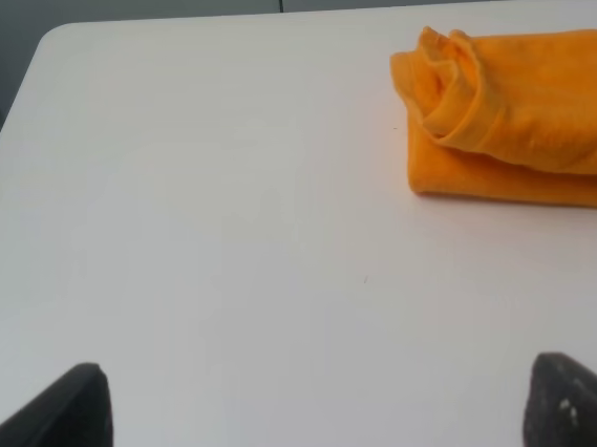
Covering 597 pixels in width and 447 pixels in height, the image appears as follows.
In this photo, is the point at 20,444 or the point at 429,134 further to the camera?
the point at 429,134

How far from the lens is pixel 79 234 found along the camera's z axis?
488mm

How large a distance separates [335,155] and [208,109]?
0.422 feet

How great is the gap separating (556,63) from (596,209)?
12.1 cm

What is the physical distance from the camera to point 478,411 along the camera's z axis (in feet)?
1.272

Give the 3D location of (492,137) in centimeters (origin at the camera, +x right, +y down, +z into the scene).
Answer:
(13.1, -5.8, 43.5)

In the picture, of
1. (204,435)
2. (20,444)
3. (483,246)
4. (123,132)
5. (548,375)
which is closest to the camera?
(20,444)

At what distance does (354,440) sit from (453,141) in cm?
20.8

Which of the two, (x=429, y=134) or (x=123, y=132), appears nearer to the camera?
(x=429, y=134)

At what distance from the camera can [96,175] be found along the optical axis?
52.8 centimetres

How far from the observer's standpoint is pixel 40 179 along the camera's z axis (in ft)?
1.730

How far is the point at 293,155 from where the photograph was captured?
533mm

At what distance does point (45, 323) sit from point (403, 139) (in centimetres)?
31.4

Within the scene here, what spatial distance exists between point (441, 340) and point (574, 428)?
32.9 centimetres

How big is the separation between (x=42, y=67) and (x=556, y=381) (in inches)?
24.57

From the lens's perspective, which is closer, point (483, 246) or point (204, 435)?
point (204, 435)

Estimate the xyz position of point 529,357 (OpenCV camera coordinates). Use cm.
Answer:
(14.6, 8.4, 40.9)

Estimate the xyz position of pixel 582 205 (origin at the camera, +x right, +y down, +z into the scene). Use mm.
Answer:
(212, -14, 483)

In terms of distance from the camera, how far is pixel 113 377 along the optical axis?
411 millimetres

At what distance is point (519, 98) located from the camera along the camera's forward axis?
0.461 meters

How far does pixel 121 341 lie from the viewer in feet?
1.404

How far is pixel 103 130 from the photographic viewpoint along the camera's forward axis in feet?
1.845

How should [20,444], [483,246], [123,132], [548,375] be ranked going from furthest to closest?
1. [123,132]
2. [483,246]
3. [548,375]
4. [20,444]
